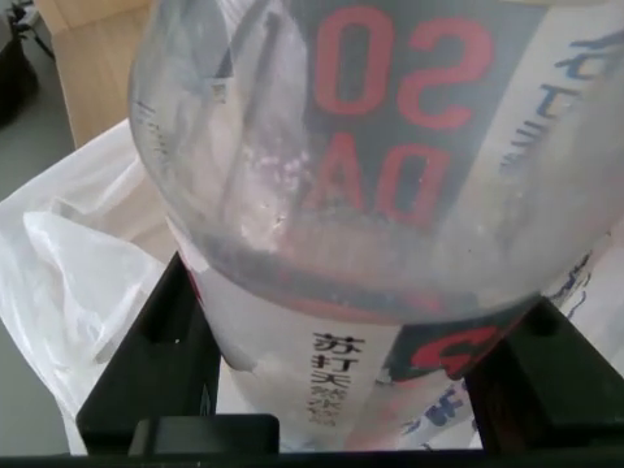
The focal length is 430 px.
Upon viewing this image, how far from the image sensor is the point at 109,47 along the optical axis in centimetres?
49.4

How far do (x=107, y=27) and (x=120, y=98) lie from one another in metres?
0.156

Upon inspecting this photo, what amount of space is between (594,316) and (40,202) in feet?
0.904

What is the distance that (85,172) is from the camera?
0.231 meters

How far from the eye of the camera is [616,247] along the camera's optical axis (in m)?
0.205

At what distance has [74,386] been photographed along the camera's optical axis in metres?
0.171

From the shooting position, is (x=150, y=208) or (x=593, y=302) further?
(x=150, y=208)

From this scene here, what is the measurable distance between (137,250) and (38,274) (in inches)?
1.91

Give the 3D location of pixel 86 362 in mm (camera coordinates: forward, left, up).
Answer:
(177, 95, -54)

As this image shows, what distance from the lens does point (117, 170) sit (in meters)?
0.236

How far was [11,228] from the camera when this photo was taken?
0.215m

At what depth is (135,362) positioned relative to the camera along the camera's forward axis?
76mm

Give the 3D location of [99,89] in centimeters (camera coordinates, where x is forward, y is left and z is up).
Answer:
(44.5, 22.7, 15.5)

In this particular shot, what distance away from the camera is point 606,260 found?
205 mm

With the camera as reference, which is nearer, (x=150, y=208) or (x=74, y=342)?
(x=74, y=342)

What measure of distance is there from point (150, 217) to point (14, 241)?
70 mm

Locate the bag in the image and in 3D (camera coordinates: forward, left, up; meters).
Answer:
(72, 272), at (0.201, 0.116, -0.019)

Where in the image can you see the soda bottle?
[398,182]
